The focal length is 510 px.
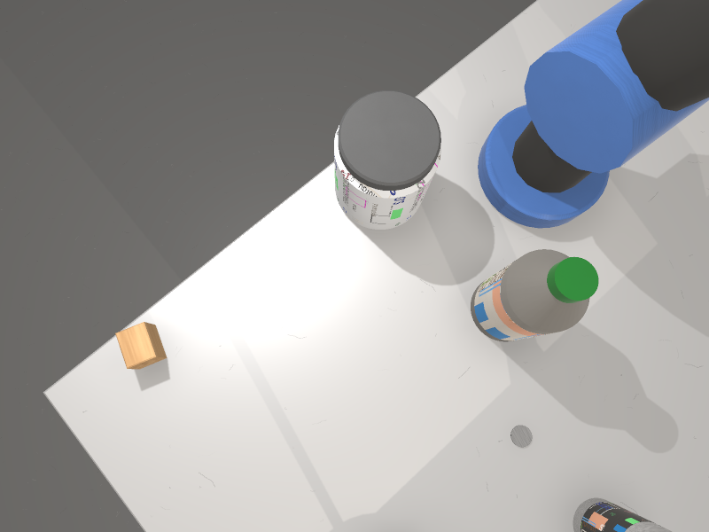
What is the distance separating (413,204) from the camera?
0.452 meters

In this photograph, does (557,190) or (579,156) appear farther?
(557,190)

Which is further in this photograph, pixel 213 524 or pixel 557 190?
pixel 557 190

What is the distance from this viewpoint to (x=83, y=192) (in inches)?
48.52

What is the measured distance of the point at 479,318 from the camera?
47.1cm

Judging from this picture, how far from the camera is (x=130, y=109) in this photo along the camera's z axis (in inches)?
50.46

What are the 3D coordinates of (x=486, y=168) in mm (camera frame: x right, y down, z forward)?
(128, -95, 493)

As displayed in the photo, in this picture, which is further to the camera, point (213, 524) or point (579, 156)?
point (213, 524)

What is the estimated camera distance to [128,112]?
1.280 metres

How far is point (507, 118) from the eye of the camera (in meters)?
0.499

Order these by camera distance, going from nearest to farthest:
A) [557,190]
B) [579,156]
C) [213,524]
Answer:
1. [579,156]
2. [213,524]
3. [557,190]

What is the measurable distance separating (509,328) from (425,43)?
3.697 feet

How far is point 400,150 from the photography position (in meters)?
0.399

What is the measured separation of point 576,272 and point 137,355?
1.194 feet

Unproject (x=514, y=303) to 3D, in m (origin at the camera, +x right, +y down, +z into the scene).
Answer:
(0.120, 0.028, 0.381)

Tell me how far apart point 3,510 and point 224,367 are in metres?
0.969

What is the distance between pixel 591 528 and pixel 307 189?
396 mm

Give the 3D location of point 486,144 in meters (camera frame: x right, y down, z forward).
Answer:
(0.130, -0.120, 0.496)

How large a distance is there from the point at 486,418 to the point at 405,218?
0.664 feet

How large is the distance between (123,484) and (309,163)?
933 mm

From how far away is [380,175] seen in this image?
39.4cm

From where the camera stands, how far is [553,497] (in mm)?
459

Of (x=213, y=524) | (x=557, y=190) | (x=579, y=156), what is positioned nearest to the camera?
(x=579, y=156)
